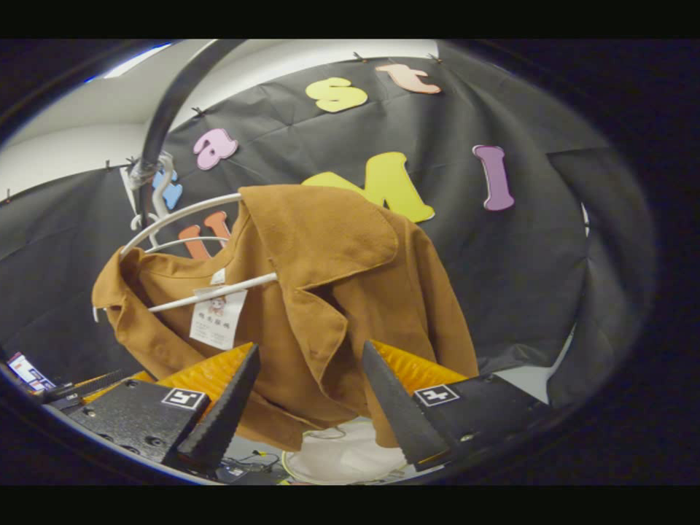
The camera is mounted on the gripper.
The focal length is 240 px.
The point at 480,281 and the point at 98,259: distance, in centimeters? Around 191.5 centimeters
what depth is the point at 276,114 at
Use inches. Around 34.7 inches
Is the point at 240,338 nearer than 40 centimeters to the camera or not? Yes
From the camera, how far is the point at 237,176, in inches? Around 42.5 inches
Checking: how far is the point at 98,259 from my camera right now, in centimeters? Around 79.7 centimeters
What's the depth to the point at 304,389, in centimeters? Around 21.2 centimeters
